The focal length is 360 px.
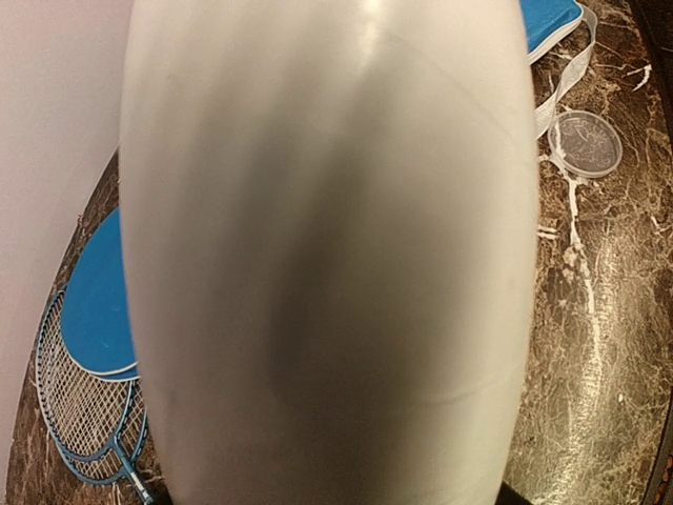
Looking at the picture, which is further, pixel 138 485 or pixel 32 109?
pixel 32 109

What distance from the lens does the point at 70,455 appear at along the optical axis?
0.286 m

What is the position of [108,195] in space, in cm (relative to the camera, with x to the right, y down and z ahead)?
(-31.7, -8.5, 45.4)

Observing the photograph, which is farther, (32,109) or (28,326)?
(28,326)

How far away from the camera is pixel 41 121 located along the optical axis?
39.8cm

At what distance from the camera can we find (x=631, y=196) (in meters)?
0.205

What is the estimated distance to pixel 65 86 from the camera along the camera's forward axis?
16.39 inches

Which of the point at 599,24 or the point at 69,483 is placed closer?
the point at 599,24

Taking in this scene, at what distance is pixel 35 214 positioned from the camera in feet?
1.385

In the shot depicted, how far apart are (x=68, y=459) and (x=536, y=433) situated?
46.4 cm

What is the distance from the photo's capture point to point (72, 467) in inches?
11.23

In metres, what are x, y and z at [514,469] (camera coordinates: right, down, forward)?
(0.117, 0.135, 0.177)

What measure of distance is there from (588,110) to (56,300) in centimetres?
64.7

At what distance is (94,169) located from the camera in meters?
0.500

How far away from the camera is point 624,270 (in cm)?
19.2

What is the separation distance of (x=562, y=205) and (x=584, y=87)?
13.5 centimetres

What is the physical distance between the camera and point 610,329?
184mm

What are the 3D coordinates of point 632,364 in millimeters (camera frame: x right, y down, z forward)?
(200, 72, 169)

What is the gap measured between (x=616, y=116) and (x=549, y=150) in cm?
8.5

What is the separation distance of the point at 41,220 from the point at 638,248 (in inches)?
27.89

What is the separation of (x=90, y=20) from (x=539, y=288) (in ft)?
2.275

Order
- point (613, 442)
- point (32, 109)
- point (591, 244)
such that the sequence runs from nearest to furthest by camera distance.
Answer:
point (613, 442) < point (591, 244) < point (32, 109)

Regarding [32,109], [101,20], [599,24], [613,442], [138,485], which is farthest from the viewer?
[101,20]
